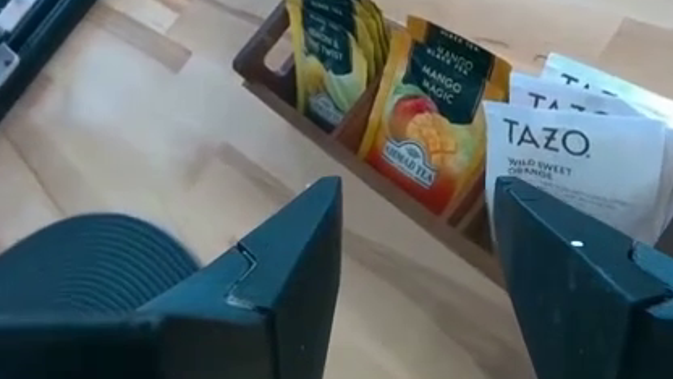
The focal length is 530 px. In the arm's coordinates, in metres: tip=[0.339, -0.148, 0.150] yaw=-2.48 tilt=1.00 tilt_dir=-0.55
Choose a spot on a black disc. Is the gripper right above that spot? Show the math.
Black disc: at (99, 263)
Going straight down, the gripper lands at: (578, 323)
Error right in the picture ~ -0.316 m
Error up in the picture ~ 0.063 m
Picture right, in the arm's axes = (cos(yaw), sin(yaw)) = (cos(-2.48), sin(-2.48)) = (-0.789, -0.614)
Picture up, in the arm's axes = (-sin(yaw), cos(yaw)) = (0.614, -0.789)
Move = error right * picture right + error up * picture up = -0.316 * (-0.789, -0.614) + 0.063 * (0.614, -0.789) = (0.288, 0.144) m
Target = tip + move = (0.339, -0.148) + (0.288, 0.144) = (0.627, -0.004) m
Distance to move = sqrt(0.288**2 + 0.144**2) = 0.322 m
Lined up (within 0.02 m)? 0.322 >= 0.02, so no
